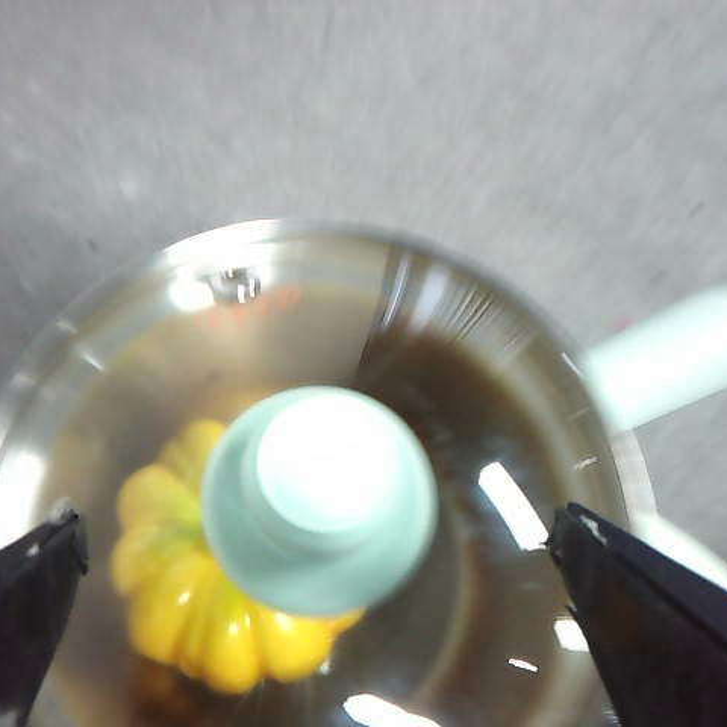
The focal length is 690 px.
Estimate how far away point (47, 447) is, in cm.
17.1
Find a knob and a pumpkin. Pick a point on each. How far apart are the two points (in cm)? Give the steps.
Knob: pixel (318, 500), depth ≈ 12.5 cm
Pumpkin: pixel (182, 606), depth ≈ 18.9 cm
Offset across the image ≈ 5.6 cm
Depth offset = 18.9 - 12.5 = 6.4 cm
Straight-line distance = √(offset across the image² + depth offset²) = √(5.6² + 6.4²) = 8.5 cm
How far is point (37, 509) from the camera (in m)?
0.169
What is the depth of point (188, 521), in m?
0.199
